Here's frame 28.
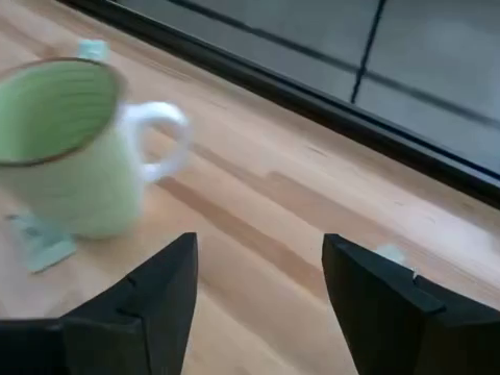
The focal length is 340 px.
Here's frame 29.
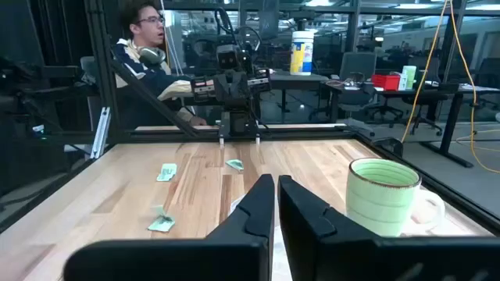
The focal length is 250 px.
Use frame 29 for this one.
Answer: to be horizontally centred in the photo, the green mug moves left.
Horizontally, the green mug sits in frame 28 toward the left.
